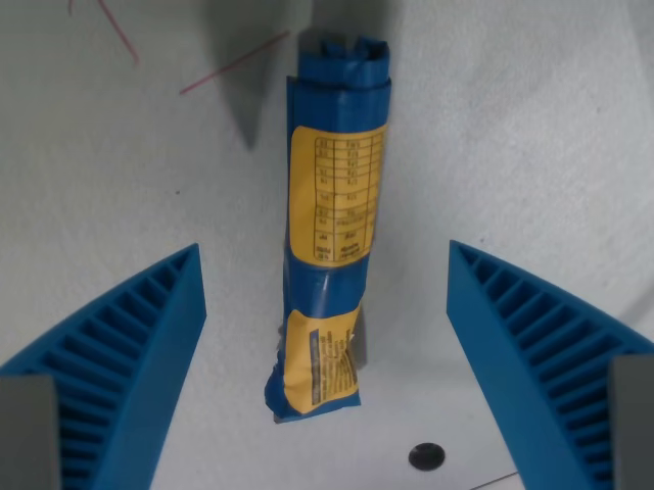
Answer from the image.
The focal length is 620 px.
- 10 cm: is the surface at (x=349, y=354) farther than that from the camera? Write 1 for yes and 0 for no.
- 1
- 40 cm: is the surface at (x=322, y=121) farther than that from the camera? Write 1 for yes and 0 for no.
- 0
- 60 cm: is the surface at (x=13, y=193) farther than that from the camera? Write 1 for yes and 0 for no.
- 0
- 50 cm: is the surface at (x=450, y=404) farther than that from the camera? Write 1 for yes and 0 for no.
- 0
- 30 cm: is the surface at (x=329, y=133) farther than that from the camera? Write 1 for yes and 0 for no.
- 0
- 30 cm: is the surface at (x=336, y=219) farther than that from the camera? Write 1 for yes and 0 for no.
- 0
